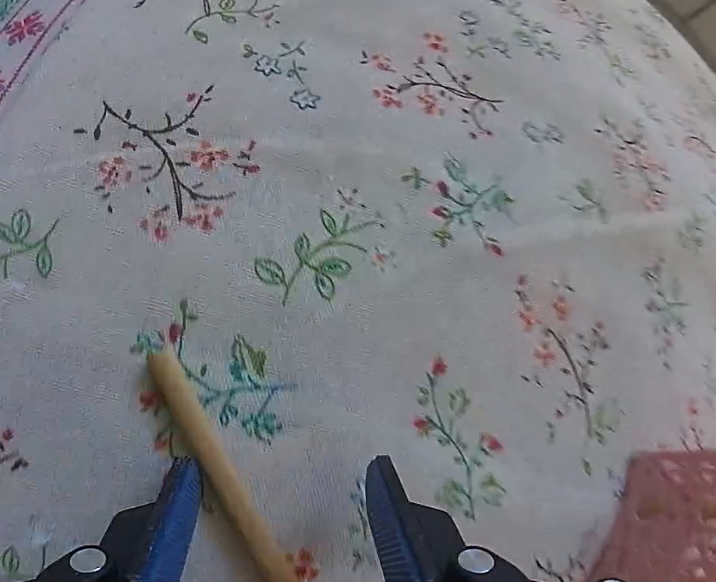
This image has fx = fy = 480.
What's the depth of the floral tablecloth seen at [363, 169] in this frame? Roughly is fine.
approximately 6in
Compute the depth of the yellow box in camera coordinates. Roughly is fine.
I don't see the yellow box anywhere in the frame.
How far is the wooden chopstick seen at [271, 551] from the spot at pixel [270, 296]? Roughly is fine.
approximately 3in
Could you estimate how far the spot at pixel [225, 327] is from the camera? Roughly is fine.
approximately 5in
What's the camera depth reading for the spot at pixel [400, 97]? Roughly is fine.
approximately 7in
